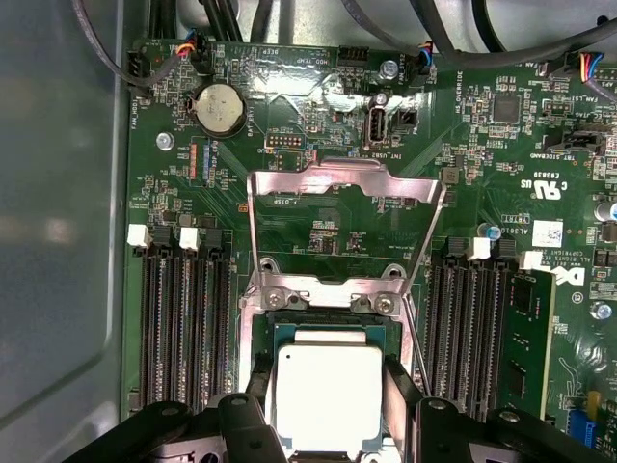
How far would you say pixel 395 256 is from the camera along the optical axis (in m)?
0.17

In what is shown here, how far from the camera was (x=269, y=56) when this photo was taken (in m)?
0.16

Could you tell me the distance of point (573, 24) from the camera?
6.98 inches

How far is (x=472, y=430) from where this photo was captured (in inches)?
4.05

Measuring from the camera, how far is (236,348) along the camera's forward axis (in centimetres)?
16.9

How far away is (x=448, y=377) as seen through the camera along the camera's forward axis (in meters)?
0.17

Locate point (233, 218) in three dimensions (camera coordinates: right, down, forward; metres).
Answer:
(-0.032, -0.009, 0.167)

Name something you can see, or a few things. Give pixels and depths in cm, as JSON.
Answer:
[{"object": "cpu", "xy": [328, 391], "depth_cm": 14.8}, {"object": "motherboard", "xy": [318, 107], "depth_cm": 16.5}]

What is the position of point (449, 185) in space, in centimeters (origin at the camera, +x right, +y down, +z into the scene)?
(6.2, -2.3, 16.6)

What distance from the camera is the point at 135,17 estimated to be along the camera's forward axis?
0.546 feet

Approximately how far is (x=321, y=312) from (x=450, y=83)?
0.373 feet

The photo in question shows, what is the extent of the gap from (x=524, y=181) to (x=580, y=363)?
3.38 inches

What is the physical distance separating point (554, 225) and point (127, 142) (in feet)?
0.63

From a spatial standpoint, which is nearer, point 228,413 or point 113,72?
point 228,413

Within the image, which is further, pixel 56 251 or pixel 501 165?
pixel 501 165

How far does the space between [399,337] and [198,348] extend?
8.9cm

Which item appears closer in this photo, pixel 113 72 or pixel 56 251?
pixel 56 251

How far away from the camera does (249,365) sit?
0.555ft
